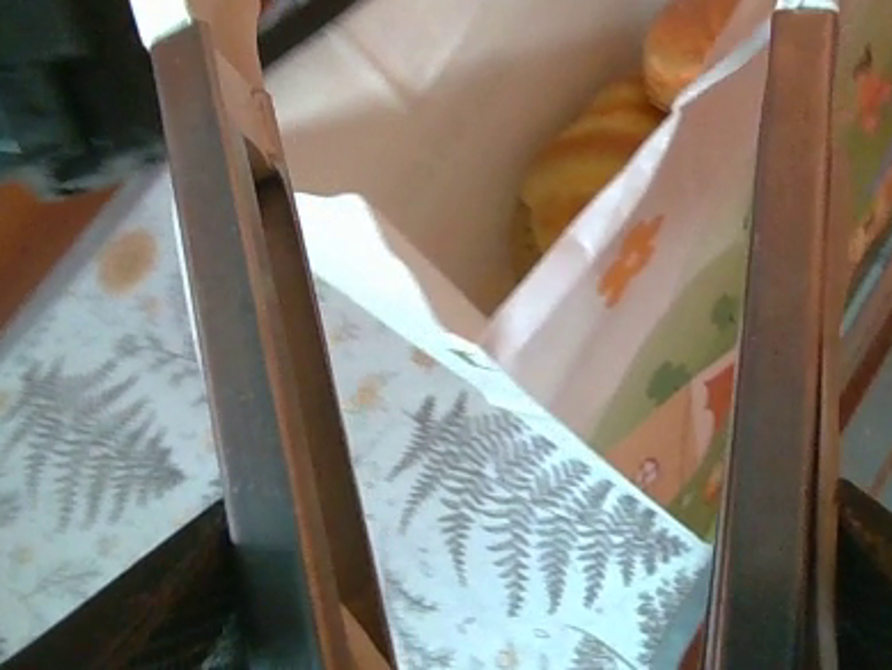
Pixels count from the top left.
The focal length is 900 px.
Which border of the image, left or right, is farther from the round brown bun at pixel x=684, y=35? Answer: left
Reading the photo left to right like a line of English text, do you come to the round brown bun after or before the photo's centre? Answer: after
